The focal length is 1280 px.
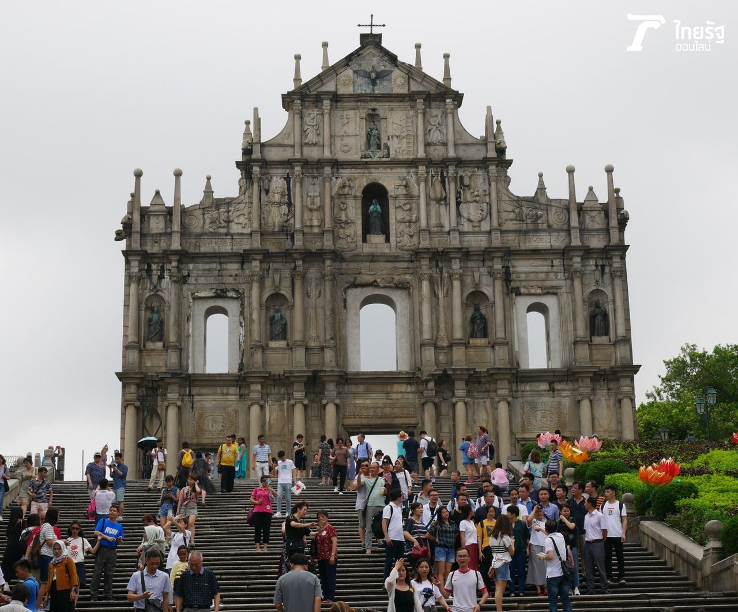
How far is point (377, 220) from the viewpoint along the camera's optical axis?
145ft

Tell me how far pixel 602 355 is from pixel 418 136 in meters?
9.86

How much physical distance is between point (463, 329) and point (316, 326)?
16.2 feet

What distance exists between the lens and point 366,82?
4534 cm

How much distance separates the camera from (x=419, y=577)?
16.6 meters

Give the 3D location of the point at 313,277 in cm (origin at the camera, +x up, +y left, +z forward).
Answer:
(97, 186, 4312)

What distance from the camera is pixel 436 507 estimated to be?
21422 millimetres

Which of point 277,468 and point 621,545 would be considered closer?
point 621,545

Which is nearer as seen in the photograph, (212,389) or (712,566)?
(712,566)

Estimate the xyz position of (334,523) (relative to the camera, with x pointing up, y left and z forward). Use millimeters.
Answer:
(-4597, 726, 27000)

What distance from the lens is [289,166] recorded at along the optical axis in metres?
44.3

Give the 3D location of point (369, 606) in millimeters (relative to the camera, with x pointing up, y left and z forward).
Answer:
(-4883, -14, 20750)

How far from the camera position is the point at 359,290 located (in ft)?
143

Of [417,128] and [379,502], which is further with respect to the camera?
[417,128]

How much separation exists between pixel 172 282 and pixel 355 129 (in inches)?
333

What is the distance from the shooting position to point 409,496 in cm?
2477

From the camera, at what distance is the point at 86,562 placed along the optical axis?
24.8 meters

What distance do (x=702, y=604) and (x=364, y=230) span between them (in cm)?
2559

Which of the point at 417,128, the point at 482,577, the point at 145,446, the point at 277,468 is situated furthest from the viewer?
the point at 417,128

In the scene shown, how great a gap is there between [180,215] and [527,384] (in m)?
13.0

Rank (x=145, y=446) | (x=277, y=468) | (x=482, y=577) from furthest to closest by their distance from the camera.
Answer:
(x=145, y=446)
(x=277, y=468)
(x=482, y=577)

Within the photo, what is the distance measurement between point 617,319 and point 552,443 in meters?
14.1

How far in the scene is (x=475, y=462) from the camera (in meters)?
34.4
